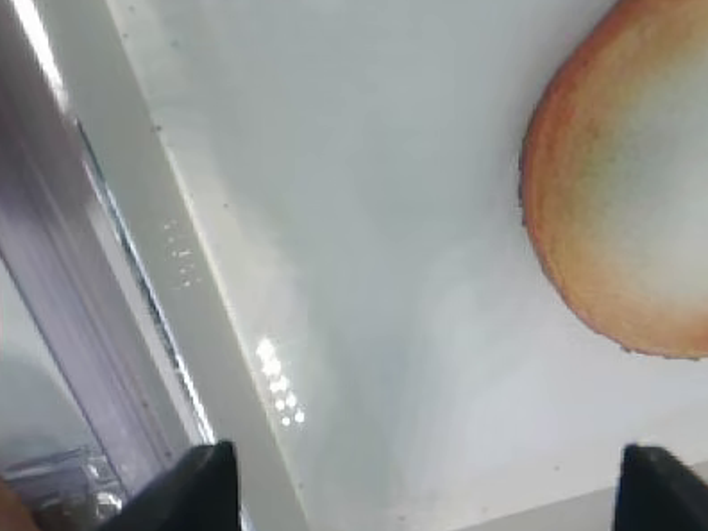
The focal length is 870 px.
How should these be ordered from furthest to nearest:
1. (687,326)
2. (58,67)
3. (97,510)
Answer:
(97,510), (687,326), (58,67)

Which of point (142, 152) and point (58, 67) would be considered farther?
point (142, 152)

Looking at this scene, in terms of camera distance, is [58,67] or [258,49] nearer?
[58,67]

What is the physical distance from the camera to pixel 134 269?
185mm

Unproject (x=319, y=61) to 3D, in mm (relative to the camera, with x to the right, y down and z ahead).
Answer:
(-7, -44, 192)

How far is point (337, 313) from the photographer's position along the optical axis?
22.1cm

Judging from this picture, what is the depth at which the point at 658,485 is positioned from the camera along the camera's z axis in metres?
0.100

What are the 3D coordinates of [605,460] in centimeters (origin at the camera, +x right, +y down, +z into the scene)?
(7.3, 5.7, 24.9)

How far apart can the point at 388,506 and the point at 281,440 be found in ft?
0.130

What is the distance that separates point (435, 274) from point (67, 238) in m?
0.086

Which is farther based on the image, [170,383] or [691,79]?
[170,383]

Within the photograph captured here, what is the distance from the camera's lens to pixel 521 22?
0.190 meters

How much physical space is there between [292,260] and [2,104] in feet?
0.229

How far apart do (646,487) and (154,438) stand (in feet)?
0.515

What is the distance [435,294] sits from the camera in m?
0.220

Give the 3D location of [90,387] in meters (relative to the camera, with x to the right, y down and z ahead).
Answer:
(-0.065, 0.030, 0.224)

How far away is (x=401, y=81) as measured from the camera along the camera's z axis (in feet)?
0.639

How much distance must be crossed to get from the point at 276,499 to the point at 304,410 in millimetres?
27

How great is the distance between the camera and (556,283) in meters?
0.207

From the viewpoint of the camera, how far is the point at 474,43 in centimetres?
19.2

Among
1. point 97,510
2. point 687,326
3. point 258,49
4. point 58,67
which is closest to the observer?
point 58,67

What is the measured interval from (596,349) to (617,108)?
7.3 centimetres

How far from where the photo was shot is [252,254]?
0.694ft
